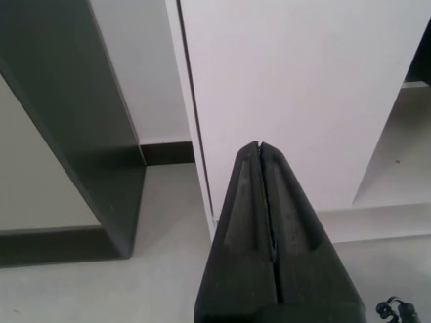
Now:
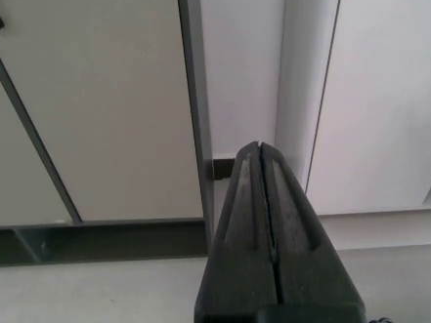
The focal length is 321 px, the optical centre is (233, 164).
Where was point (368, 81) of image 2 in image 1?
[247, 75]
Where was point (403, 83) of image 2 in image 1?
[294, 76]
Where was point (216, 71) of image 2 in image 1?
[118, 49]
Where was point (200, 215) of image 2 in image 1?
[96, 222]
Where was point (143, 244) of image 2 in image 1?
[52, 247]
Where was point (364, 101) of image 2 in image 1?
[248, 99]
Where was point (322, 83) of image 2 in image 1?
[185, 80]
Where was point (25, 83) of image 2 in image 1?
out of view
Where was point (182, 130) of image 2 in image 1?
[29, 140]
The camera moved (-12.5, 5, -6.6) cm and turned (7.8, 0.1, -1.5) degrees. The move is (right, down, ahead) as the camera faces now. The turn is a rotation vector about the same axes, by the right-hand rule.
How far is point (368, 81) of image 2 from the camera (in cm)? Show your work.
In image 1: (247, 75)
Lens distortion: small
Without the rotation = (247, 75) rotated by (-7.8, -0.1, 1.5) degrees = (248, 121)
Parallax in x = 248 - 368 = -120 px
Pixels from centre = 248 - 233 = 15 px
Depth = (focal length * move right - pixels from centre * move ahead) / parallax = (321 * (-12.5) - 15 * (-6.6)) / (-120) = (-4012.5 - (-99)) / (-120) = -3913.5 / (-120) = 32.6 cm
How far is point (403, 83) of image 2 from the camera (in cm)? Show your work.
In image 1: (294, 76)
Lens distortion: small
Without the rotation = (294, 76) rotated by (-7.8, -0.1, 1.5) degrees = (293, 123)
Parallax in x = 293 - 403 = -110 px
Pixels from centre = 293 - 233 = 60 px
Depth = (focal length * move right - pixels from centre * move ahead) / parallax = (321 * (-12.5) - 60 * (-6.6)) / (-110) = (-4012.5 - (-396)) / (-110) = -3616.5 / (-110) = 32.9 cm
